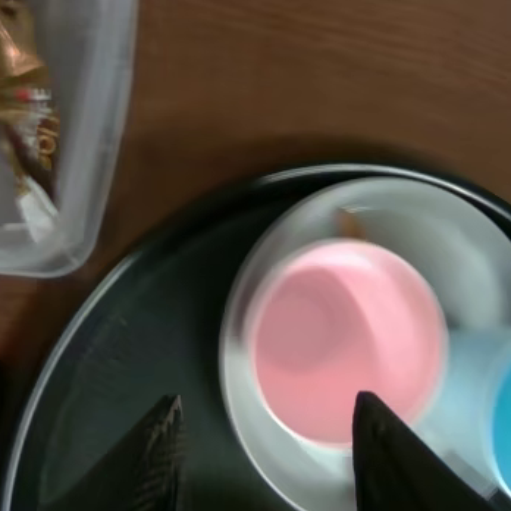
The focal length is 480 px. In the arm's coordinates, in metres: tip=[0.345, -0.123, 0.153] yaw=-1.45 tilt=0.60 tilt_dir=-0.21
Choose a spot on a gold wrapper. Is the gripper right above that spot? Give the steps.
Gold wrapper: at (9, 77)
Spot straight below the gripper: (203, 346)
Gap right in the image: about -0.092 m
Gap up in the image: about 0.122 m
Image right, in the arm's axes = (cos(yaw), sin(yaw)) = (cos(-1.45), sin(-1.45)) = (0.121, -0.993)
Image up, in the arm's axes = (-sin(yaw), cos(yaw)) = (0.993, 0.121)
Move = gap right * image right + gap up * image up = -0.092 * (0.121, -0.993) + 0.122 * (0.993, 0.121) = (0.110, 0.106) m
New position = tip + move = (0.345, -0.123) + (0.110, 0.106) = (0.455, -0.017) m
Distance to move = sqrt(0.110^2 + 0.106^2) = 0.153 m
Lined up (within 0.02 m)? 0.153 >= 0.02, so no
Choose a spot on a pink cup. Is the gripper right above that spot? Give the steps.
Pink cup: at (345, 319)
Spot straight below the gripper: (203, 346)
Gap right in the image: about 0.075 m
Gap up in the image: about 0.014 m
Image right, in the arm's axes = (cos(yaw), sin(yaw)) = (cos(-1.45), sin(-1.45)) = (0.121, -0.993)
Image up, in the arm's axes = (-sin(yaw), cos(yaw)) = (0.993, 0.121)
Move = gap right * image right + gap up * image up = 0.075 * (0.121, -0.993) + 0.014 * (0.993, 0.121) = (0.023, -0.073) m
New position = tip + move = (0.345, -0.123) + (0.023, -0.073) = (0.368, -0.196) m
Distance to move = sqrt(0.023^2 + (-0.073)^2) = 0.077 m
Lined up (within 0.02 m)? 0.077 >= 0.02, so no
